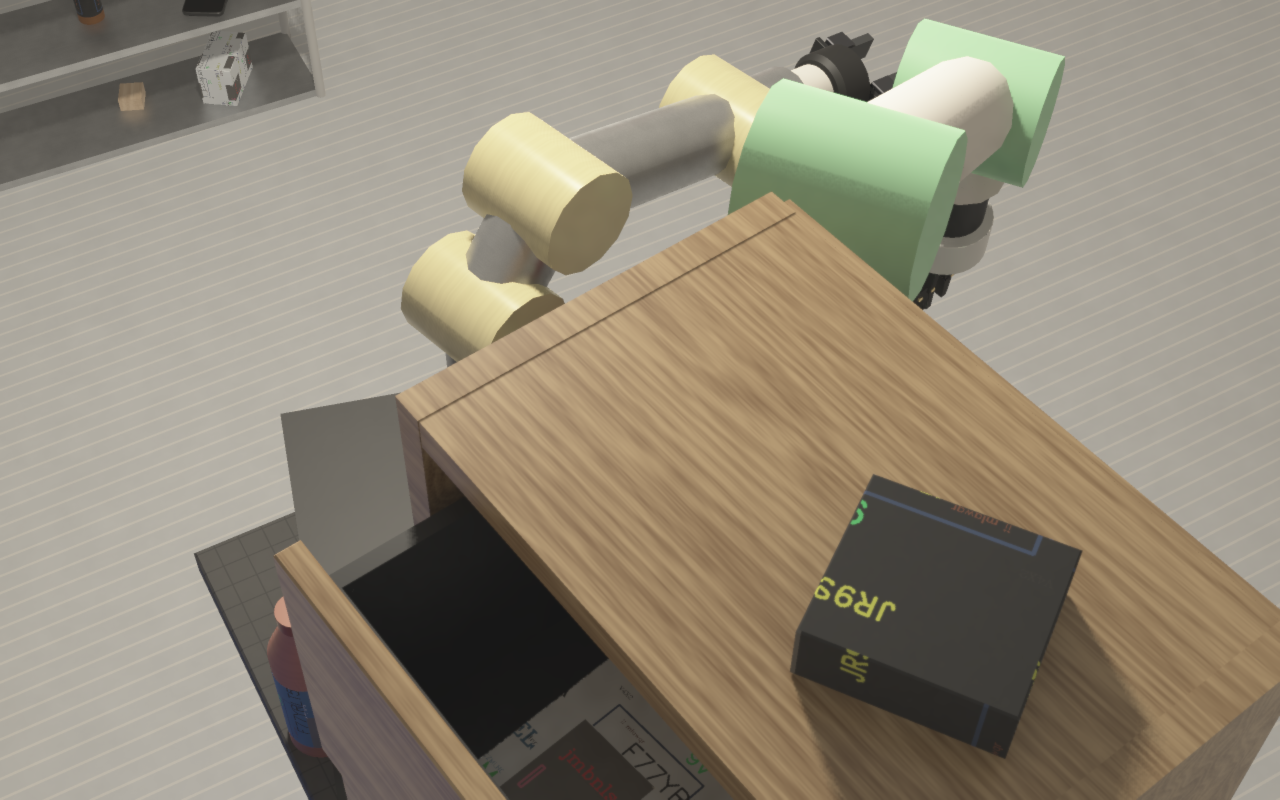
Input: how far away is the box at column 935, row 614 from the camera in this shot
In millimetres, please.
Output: 579 mm
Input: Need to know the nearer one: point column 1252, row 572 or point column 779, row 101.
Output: point column 779, row 101
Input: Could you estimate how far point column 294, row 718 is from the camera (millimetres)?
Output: 1294 mm
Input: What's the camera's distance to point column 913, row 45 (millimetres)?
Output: 1224 mm
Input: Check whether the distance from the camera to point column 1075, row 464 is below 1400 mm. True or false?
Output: true
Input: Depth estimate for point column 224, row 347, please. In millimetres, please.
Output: 2737 mm
